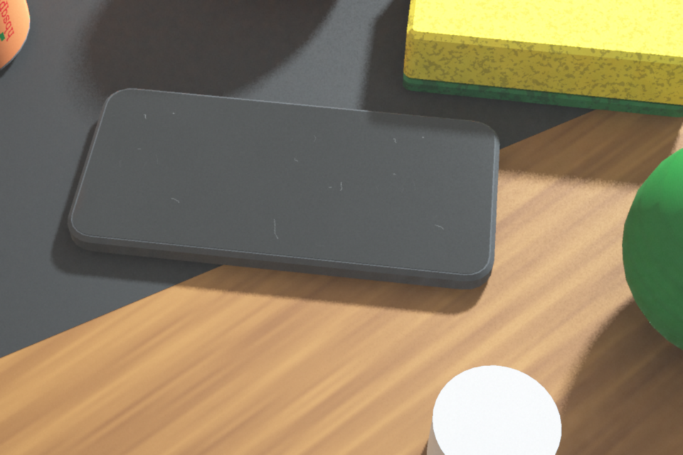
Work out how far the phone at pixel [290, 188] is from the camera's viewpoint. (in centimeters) 39.5
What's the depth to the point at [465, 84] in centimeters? 42.8
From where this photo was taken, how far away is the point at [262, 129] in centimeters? 41.1
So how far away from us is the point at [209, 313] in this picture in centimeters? 37.6
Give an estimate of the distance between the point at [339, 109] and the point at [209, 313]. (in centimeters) 9.3
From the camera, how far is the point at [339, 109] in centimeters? 41.7
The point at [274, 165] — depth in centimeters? 40.1
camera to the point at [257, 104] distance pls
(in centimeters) 41.8
